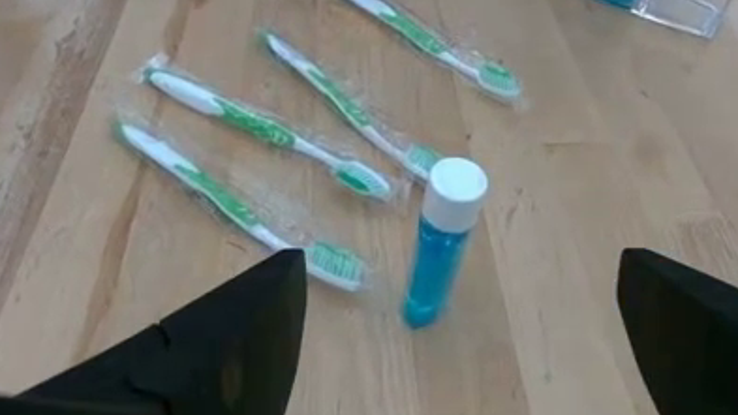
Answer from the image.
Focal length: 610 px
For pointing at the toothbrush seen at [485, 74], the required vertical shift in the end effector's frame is down.
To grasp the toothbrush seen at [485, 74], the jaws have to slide right.
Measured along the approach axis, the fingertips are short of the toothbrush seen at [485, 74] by 11.9 inches.
